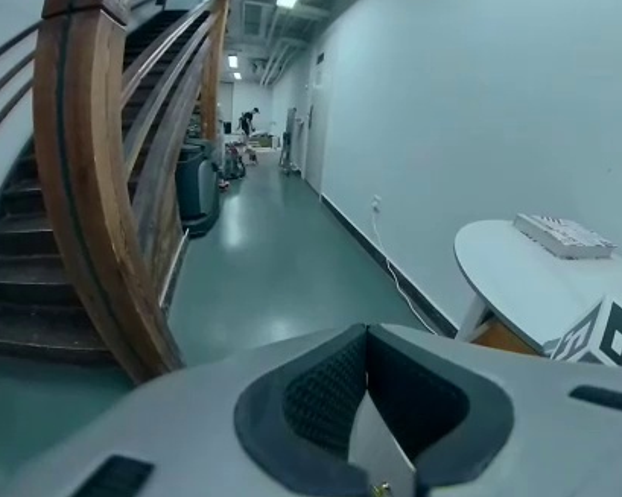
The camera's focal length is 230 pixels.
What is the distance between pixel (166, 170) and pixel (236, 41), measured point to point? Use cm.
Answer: They're about 366.6 centimeters apart.
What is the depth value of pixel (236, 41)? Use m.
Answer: Pixel (236, 41) sits about 3.107 meters away.
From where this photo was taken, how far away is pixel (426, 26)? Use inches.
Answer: 31.3 inches.
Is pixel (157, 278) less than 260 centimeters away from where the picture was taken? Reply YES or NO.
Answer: YES
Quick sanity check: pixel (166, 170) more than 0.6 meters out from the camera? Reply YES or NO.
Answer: YES
